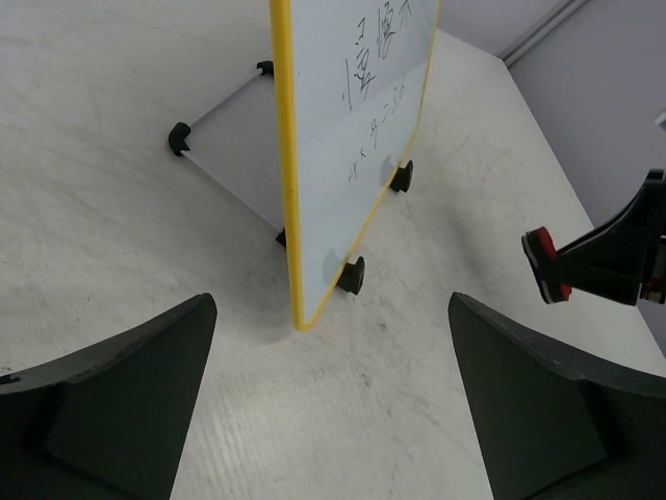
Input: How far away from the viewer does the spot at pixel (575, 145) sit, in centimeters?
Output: 79.2 centimeters
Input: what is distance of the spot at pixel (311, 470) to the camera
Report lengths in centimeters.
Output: 24.6 centimeters
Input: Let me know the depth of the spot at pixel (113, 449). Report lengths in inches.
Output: 3.3 inches
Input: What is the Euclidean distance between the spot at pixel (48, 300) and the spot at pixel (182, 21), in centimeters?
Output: 26.5 centimeters
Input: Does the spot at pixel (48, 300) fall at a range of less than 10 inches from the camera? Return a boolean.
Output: true
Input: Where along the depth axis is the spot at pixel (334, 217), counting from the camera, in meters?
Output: 0.246 meters
